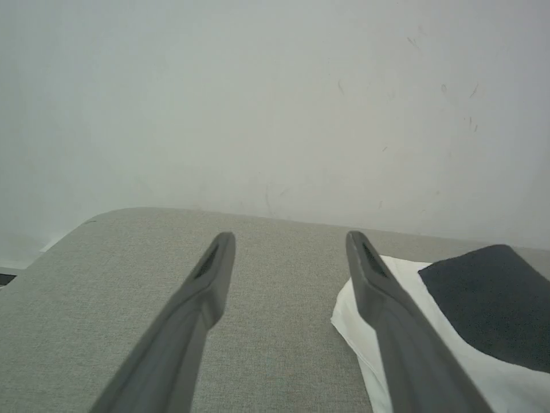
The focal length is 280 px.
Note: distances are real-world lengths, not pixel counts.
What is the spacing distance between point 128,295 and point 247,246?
6.08 inches

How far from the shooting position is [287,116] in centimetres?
56.5

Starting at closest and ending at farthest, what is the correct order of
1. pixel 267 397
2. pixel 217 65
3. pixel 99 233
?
pixel 267 397 < pixel 99 233 < pixel 217 65

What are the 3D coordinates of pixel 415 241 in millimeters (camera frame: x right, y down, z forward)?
(231, 59, 449)

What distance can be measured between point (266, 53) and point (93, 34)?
1.036ft

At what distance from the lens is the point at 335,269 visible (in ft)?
1.185

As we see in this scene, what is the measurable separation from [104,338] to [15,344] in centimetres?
8.0

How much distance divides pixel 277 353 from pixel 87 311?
19.9cm

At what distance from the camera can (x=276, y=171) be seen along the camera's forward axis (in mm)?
624

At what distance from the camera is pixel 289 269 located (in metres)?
0.361

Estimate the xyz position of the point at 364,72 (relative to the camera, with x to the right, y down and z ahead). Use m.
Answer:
(0.169, -0.255, 0.516)

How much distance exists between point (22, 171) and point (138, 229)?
0.433m

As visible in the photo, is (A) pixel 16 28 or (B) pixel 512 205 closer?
(A) pixel 16 28

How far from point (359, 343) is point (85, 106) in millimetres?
649

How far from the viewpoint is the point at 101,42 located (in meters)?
0.524

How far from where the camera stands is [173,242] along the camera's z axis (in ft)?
1.373

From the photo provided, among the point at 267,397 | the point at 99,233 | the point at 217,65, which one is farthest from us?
the point at 217,65

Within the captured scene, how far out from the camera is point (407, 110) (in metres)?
0.543

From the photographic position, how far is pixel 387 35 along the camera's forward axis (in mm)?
484

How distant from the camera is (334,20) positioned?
18.88 inches

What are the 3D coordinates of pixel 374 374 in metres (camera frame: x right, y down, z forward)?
(0.086, 0.145, 0.237)

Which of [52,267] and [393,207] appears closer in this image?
[52,267]

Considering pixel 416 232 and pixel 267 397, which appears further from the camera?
pixel 416 232
